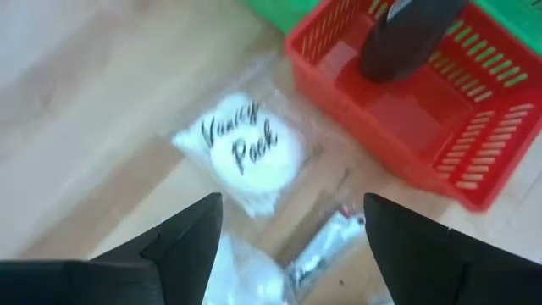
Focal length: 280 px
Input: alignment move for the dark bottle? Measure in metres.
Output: 0.067 right, 0.068 up
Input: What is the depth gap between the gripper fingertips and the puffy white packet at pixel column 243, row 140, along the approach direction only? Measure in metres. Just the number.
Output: 0.081
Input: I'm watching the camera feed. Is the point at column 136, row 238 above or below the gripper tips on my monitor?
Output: below
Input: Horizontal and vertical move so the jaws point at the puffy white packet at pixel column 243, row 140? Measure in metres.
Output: 0.030 left, 0.002 up
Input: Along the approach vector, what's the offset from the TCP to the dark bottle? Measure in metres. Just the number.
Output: 0.075
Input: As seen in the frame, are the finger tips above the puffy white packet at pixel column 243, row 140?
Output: no
